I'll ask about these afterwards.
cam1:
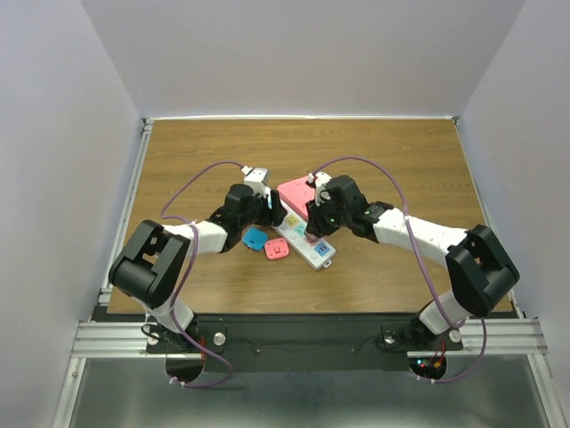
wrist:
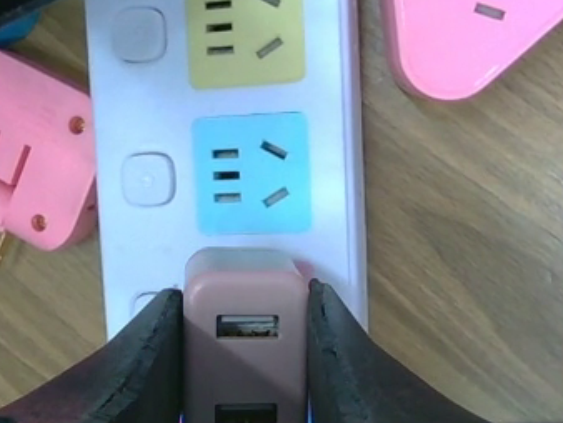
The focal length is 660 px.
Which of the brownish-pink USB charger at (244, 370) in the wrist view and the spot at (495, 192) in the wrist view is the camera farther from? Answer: The spot at (495, 192) in the wrist view is more distant.
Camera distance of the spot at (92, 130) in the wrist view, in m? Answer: Roughly 0.206 m from the viewpoint.
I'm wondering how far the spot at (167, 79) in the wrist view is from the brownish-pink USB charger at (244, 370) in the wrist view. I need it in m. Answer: Approximately 0.094 m.
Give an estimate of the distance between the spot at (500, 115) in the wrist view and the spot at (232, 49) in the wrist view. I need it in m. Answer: Around 0.081 m.
